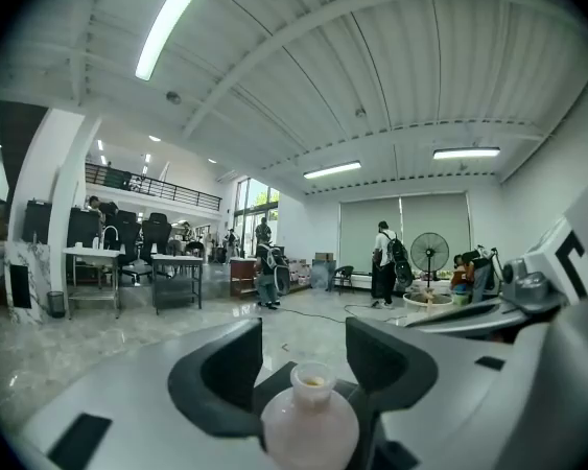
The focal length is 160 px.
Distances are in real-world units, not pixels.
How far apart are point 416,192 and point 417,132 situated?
81.83 inches

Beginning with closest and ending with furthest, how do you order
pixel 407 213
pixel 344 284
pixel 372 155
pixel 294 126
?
pixel 294 126 < pixel 372 155 < pixel 407 213 < pixel 344 284

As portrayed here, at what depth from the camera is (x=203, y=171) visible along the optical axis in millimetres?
6380

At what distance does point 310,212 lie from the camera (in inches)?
207.97

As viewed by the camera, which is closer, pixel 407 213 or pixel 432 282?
pixel 432 282

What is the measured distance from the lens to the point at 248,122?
2.259 m

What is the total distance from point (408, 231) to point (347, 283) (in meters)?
2.270

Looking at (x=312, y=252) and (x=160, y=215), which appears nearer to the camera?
(x=160, y=215)

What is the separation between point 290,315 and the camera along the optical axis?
93.07 inches

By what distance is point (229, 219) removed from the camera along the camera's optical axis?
649.1 centimetres

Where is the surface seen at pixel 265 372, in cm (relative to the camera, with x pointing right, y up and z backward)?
(-25.5, -113.5, -105.3)

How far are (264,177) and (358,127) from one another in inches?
99.75

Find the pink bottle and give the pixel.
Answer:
[310,430]

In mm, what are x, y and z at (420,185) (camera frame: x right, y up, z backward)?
(3260, 1332, -3303)

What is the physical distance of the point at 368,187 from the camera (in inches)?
164.39

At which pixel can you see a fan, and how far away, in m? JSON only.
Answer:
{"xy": [428, 251], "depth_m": 2.609}

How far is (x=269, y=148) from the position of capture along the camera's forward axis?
2.987m

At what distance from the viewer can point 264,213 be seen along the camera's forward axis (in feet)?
19.986

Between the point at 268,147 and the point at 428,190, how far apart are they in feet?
13.112
